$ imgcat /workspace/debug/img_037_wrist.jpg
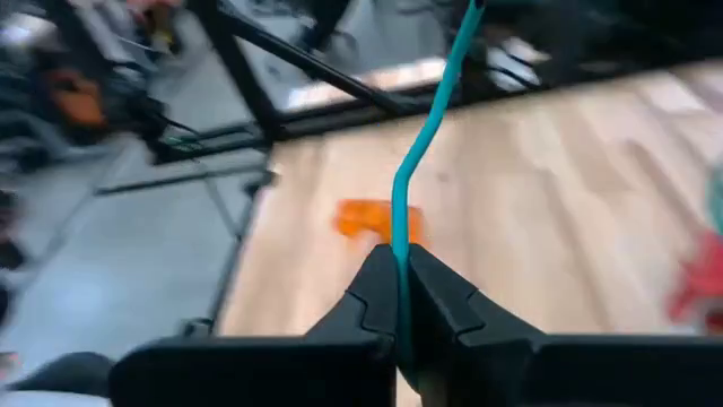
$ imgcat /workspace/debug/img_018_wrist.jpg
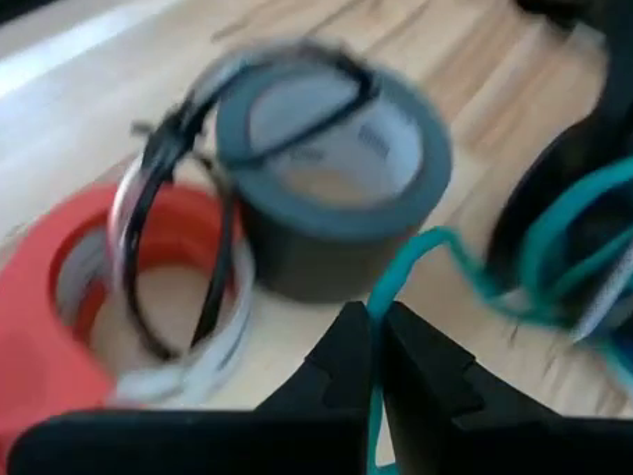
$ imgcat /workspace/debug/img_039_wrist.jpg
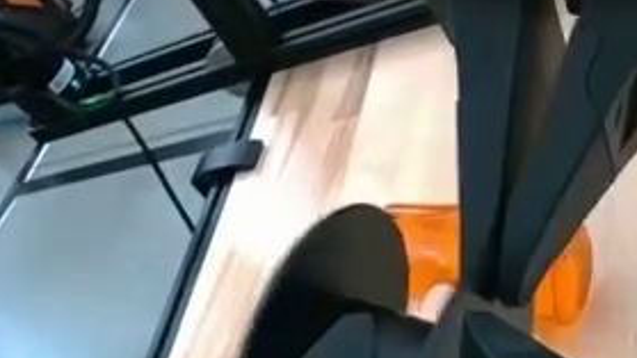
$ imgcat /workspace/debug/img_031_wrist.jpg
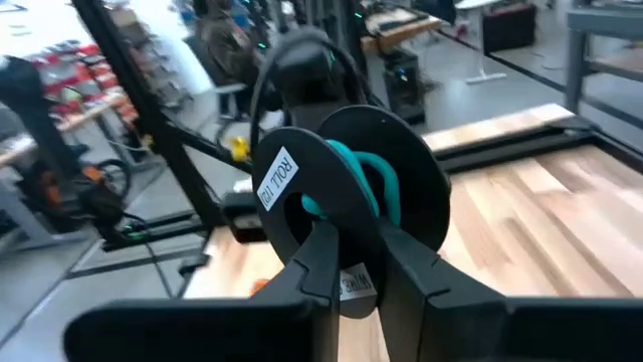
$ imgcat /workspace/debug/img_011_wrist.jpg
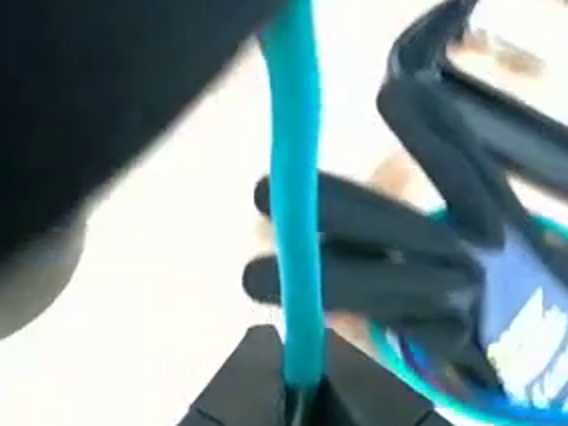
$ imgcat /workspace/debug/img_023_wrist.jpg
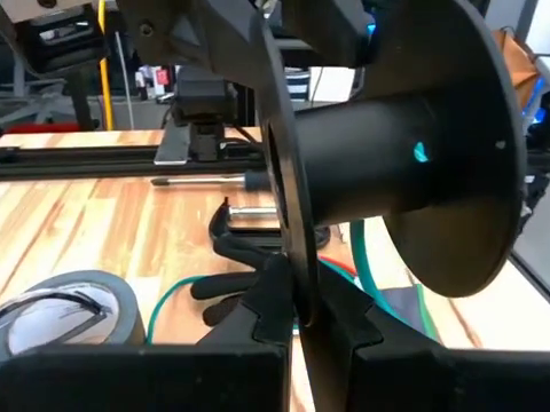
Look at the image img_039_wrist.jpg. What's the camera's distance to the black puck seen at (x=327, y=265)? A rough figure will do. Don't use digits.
fifteen centimetres
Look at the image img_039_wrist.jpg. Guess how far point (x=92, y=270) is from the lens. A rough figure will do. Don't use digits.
one hundred ninety-nine centimetres
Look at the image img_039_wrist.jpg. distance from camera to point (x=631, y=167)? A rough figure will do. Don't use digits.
thirty-seven centimetres
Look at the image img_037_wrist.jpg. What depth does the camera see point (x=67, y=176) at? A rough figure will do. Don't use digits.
two hundred fifty-two centimetres
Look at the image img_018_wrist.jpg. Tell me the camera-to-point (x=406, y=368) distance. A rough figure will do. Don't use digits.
seven centimetres
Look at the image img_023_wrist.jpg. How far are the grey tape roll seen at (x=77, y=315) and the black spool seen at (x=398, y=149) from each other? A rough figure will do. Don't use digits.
twenty-seven centimetres
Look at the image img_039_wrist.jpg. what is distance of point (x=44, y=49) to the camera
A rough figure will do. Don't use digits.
sixty-nine centimetres
